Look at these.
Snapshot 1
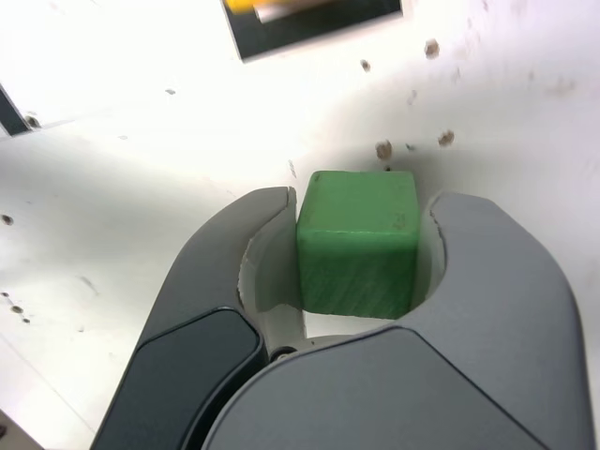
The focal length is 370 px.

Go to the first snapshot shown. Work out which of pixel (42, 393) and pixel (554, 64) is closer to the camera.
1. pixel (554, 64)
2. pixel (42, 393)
1
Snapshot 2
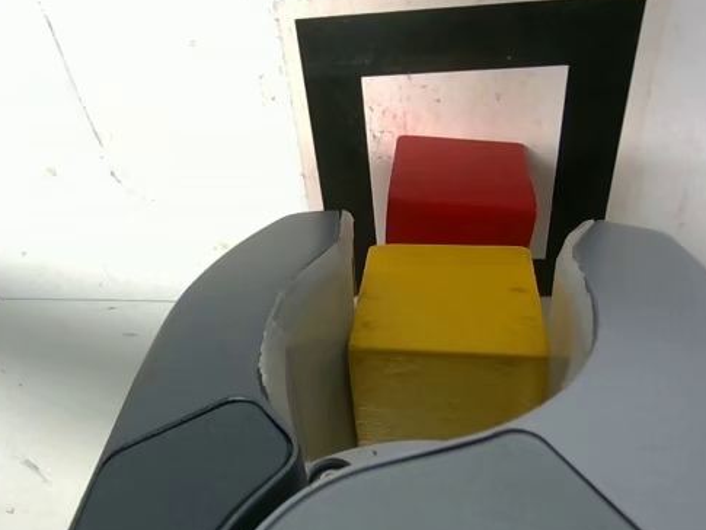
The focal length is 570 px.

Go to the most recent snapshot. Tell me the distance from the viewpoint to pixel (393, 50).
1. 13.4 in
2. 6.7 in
2
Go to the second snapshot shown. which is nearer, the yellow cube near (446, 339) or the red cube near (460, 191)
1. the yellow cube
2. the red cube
1
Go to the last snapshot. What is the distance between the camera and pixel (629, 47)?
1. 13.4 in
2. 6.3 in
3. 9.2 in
2
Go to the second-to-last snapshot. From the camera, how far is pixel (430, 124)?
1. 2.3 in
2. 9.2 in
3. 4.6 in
2
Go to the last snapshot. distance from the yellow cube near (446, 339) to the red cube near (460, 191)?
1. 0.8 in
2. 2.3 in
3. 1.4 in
2
